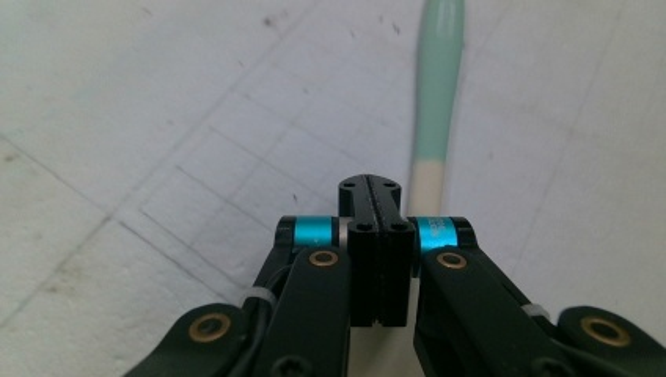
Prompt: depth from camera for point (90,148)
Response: 12.9 cm

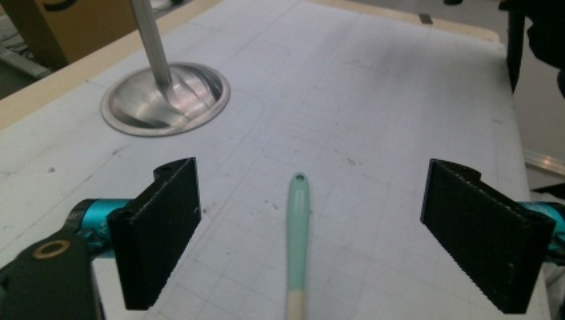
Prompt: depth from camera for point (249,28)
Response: 48.9 cm

